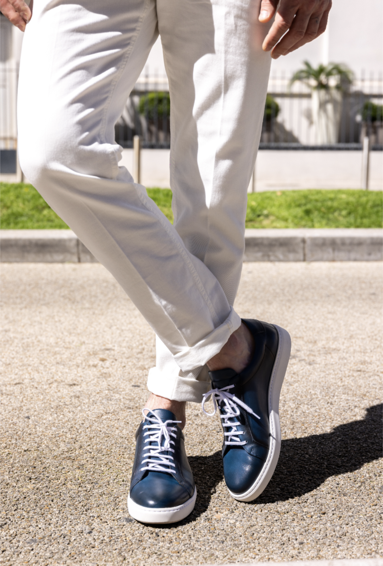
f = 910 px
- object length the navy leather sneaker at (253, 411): 0.3 meters
